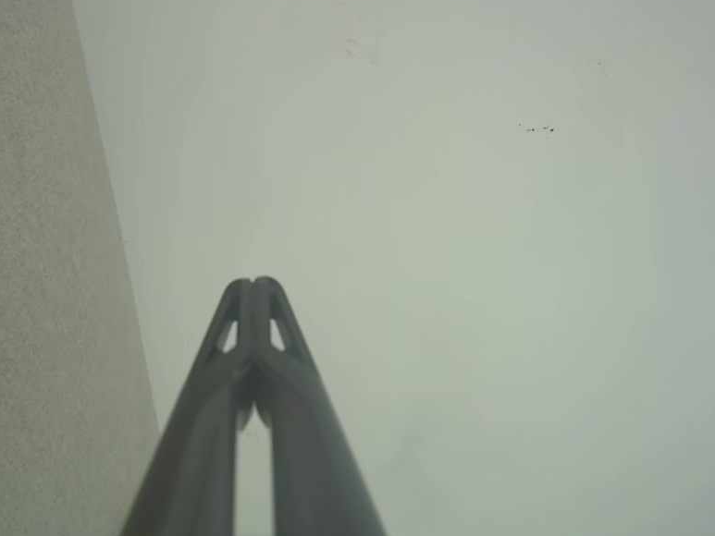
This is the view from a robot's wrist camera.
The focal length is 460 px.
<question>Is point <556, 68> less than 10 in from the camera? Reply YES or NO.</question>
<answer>NO</answer>
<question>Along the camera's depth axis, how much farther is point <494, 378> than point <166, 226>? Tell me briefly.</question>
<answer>Point <494, 378> sits 9.4 in further back.</answer>
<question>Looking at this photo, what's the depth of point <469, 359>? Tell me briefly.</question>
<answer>32.3 in.</answer>
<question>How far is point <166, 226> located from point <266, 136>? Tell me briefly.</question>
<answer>Around 7.7 in.</answer>
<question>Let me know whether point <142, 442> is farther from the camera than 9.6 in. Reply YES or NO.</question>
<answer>YES</answer>
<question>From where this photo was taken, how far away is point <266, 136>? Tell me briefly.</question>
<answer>22.5 in.</answer>
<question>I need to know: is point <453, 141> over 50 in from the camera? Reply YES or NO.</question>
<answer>NO</answer>
